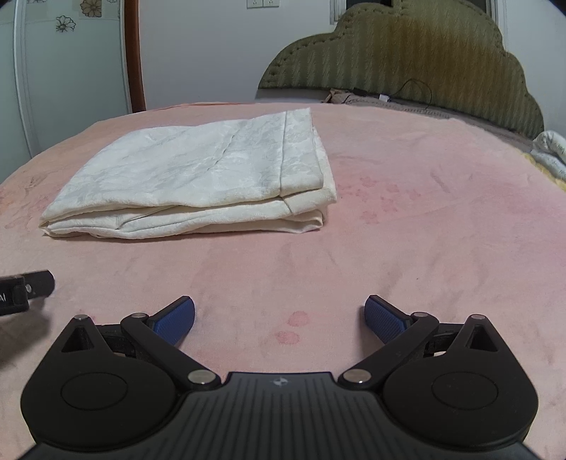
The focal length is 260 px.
deeper object, the point at (189, 278) vs the point at (407, 97):
point at (407, 97)
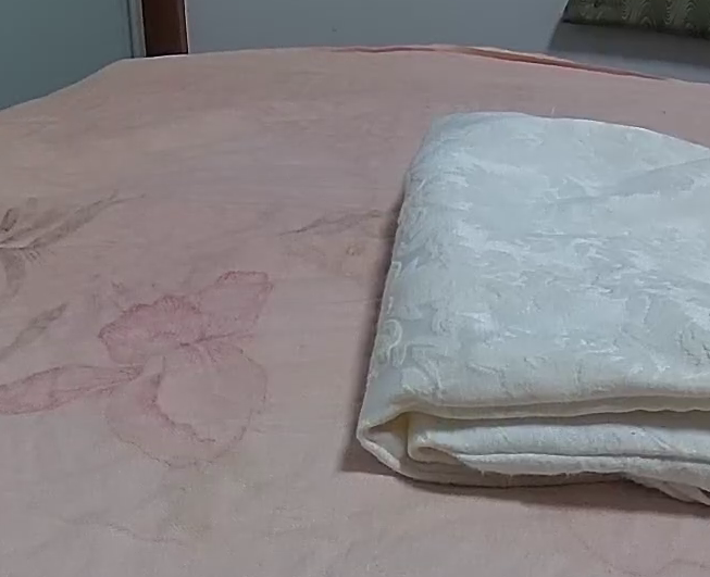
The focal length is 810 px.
deeper object, the point at (87, 448) vs the point at (702, 132):
point at (702, 132)
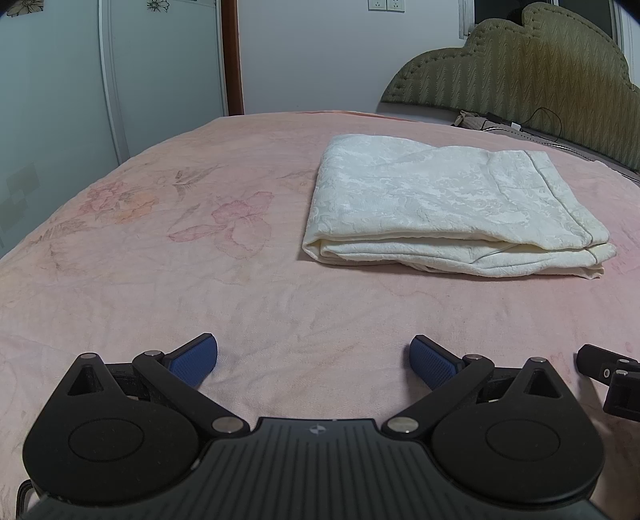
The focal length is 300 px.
deeper object, the point at (166, 445) vs the point at (458, 343):
point at (458, 343)
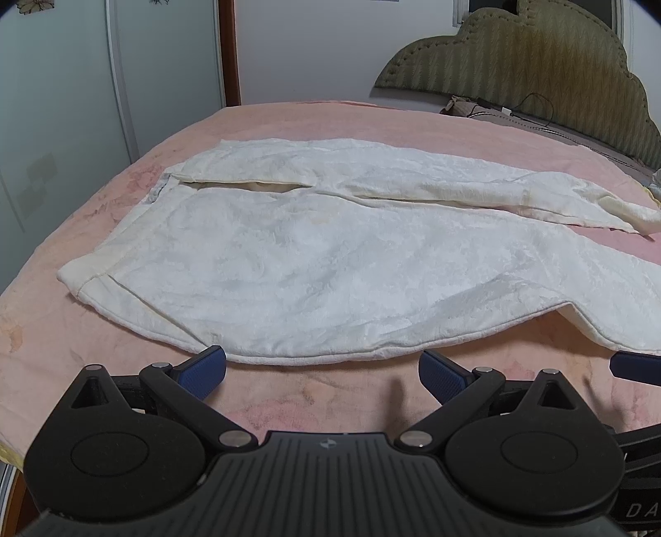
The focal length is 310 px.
deeper object, the point at (347, 237) vs the point at (300, 95):
point at (300, 95)
